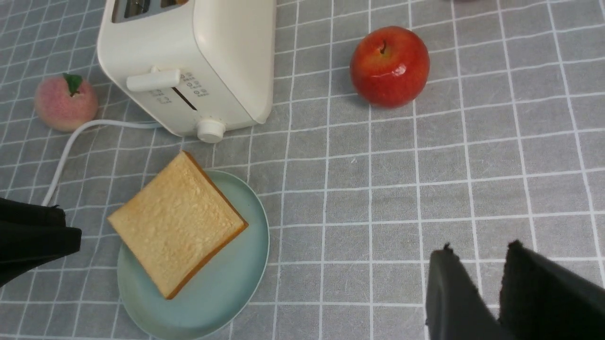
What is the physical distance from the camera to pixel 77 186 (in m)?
0.58

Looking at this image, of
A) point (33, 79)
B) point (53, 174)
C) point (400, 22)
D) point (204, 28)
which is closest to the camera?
point (204, 28)

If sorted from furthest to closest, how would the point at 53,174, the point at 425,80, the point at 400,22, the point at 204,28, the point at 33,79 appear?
the point at 33,79 > the point at 53,174 > the point at 400,22 > the point at 425,80 > the point at 204,28

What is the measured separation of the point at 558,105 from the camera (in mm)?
412

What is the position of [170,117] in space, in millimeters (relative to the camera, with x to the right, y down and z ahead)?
(-156, -67, 477)

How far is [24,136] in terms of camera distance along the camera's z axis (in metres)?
0.66

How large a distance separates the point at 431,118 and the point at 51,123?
495 millimetres

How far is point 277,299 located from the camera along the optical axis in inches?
16.94

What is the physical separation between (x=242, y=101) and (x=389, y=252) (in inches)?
8.45

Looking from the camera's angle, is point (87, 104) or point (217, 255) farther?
point (87, 104)

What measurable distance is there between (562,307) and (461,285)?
0.02 meters

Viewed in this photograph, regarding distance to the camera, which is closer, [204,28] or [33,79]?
[204,28]

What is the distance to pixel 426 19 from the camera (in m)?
0.50

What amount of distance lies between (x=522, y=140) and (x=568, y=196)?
0.218 feet

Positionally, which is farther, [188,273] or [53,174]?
[53,174]

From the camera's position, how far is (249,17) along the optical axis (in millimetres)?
459

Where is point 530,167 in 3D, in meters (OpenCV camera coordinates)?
(0.202, -0.010, 0.398)

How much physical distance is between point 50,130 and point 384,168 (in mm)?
510

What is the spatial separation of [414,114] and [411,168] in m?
0.06

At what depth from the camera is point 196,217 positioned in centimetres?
45.3

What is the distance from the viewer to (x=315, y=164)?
476mm

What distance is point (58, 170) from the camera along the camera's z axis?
1.952 feet

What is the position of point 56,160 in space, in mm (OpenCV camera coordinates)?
(-363, -24, 613)
